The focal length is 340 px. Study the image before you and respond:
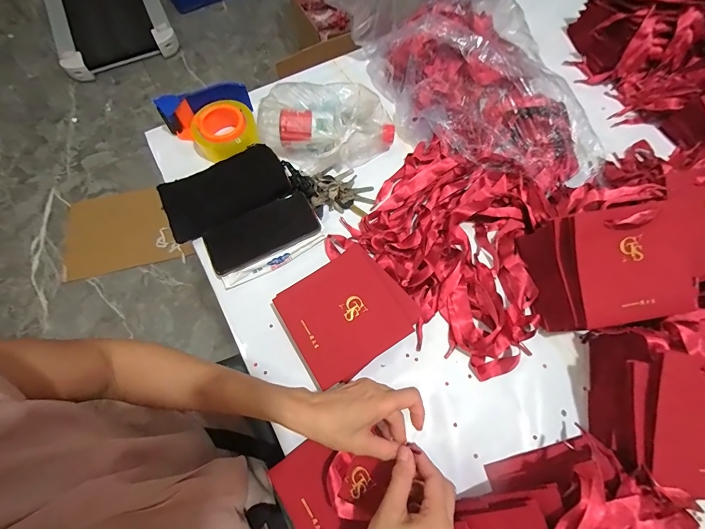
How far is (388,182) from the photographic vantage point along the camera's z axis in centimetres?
57.5

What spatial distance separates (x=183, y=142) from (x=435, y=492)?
644mm

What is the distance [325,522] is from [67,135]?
7.032ft

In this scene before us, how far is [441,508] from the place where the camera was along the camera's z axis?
0.316 meters

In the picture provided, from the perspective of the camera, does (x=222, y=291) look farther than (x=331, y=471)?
Yes

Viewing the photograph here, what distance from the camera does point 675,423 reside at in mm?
348

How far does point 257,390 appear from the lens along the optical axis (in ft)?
1.167

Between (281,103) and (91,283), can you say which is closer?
(281,103)

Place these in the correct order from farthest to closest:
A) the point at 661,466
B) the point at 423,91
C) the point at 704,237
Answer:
1. the point at 423,91
2. the point at 704,237
3. the point at 661,466

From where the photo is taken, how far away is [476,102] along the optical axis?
618mm

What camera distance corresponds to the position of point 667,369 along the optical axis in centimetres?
34.9

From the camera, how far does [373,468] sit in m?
0.395

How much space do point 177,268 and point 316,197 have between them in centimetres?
109.3

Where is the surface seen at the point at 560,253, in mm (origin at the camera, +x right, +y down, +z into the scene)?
(262, -14, 428)

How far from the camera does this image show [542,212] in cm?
49.8

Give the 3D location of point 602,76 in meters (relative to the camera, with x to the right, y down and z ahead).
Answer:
(0.473, -0.354, 0.641)

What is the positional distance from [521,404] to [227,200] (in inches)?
20.26

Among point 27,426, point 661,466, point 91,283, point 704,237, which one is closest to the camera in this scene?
point 27,426

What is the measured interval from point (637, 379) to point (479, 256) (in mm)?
235

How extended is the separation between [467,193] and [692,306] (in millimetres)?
313

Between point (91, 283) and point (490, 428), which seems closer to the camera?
point (490, 428)

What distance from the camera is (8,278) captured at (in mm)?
1388

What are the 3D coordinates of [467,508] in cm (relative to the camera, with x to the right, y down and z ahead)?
(12.5, 26.5, 36.8)
